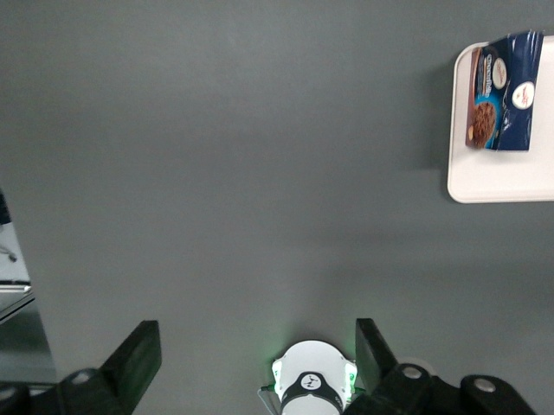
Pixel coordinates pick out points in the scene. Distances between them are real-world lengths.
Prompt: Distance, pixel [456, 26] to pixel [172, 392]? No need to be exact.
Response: 0.86 metres

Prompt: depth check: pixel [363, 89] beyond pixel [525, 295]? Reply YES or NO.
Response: NO

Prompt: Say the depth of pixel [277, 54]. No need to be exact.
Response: 0.53 metres

